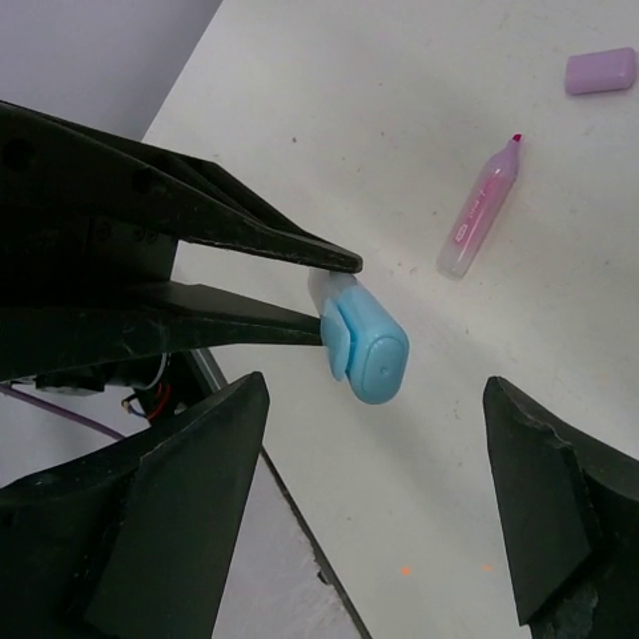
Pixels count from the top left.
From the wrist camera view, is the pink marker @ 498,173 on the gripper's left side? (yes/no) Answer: No
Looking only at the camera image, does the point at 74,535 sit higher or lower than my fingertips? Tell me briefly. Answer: In the camera image, the point at 74,535 appears lower than the fingertips.
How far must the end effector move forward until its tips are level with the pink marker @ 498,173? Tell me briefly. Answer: To be level with the pink marker @ 498,173, the gripper must still advance 22.2 cm.
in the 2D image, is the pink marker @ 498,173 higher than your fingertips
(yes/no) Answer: Yes.
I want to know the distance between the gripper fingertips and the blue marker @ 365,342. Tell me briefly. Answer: Measured from the fingertips, the blue marker @ 365,342 is 1.8 cm away.
